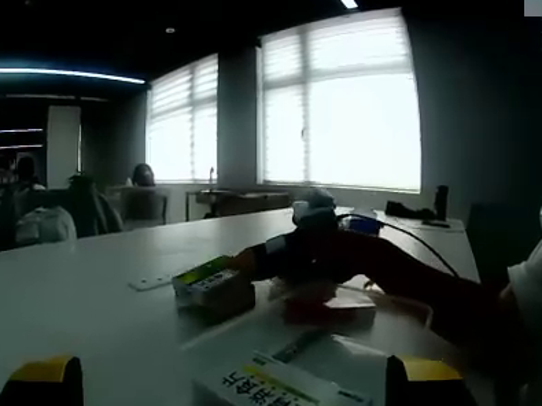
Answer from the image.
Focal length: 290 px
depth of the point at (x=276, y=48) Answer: 124.1 in
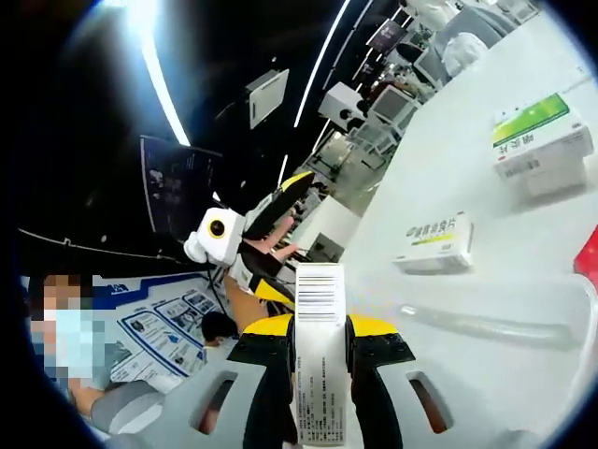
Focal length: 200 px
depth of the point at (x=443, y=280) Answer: 7.8 in
